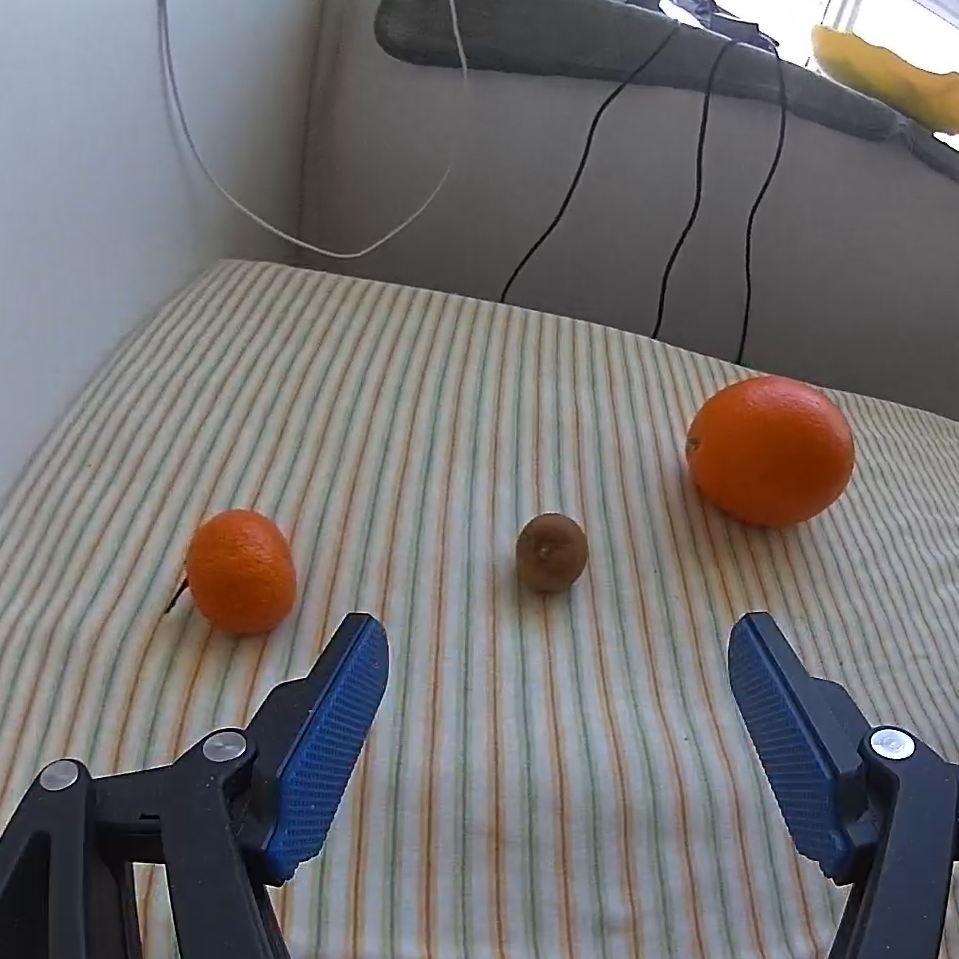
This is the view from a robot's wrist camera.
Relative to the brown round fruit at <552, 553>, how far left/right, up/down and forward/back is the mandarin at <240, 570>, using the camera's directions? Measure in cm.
Left 8.7 cm, down 0.0 cm, back 4.8 cm

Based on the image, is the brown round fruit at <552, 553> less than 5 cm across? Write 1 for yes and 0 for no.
1

